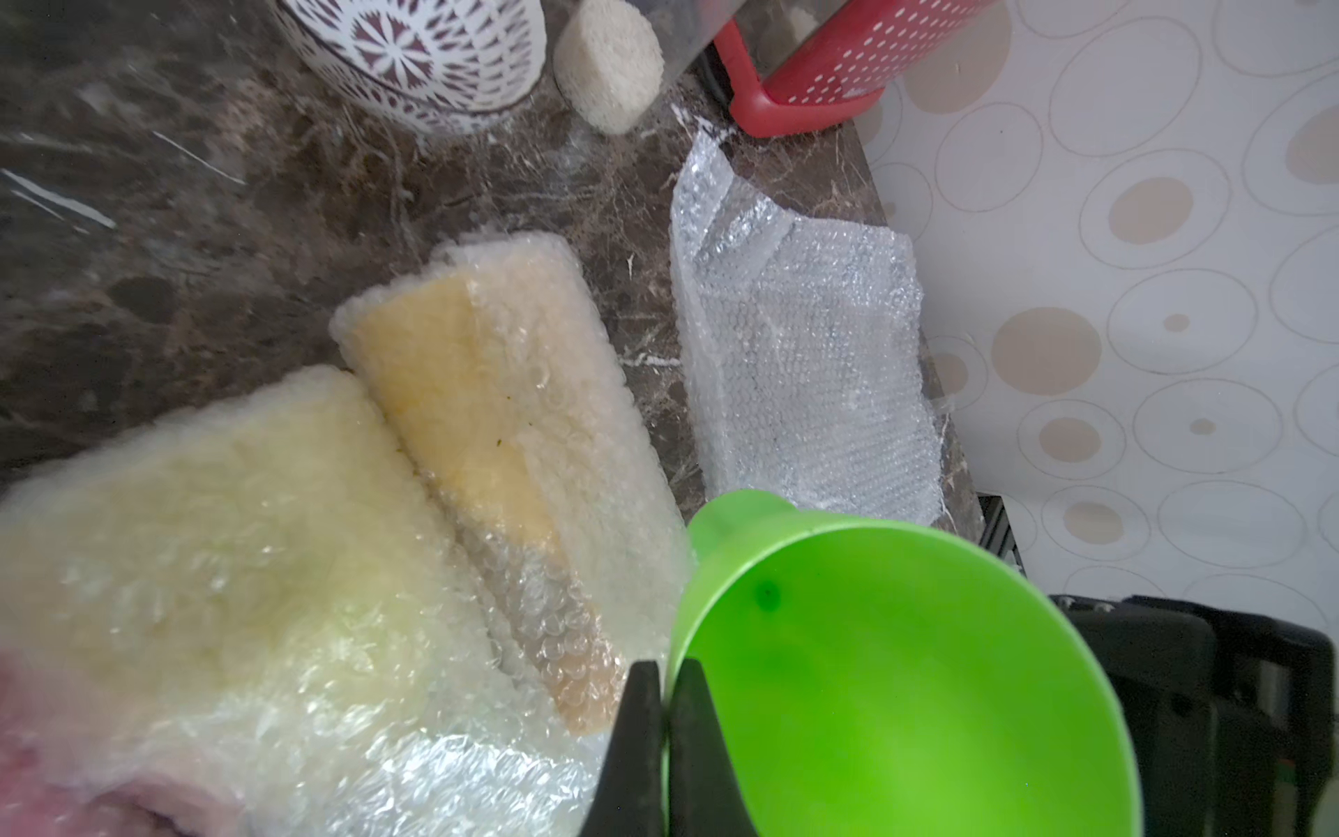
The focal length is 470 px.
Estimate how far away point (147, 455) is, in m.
0.10
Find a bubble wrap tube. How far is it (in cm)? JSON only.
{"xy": [476, 347], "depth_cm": 15.0}
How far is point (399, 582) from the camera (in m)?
0.14
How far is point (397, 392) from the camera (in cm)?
15.5
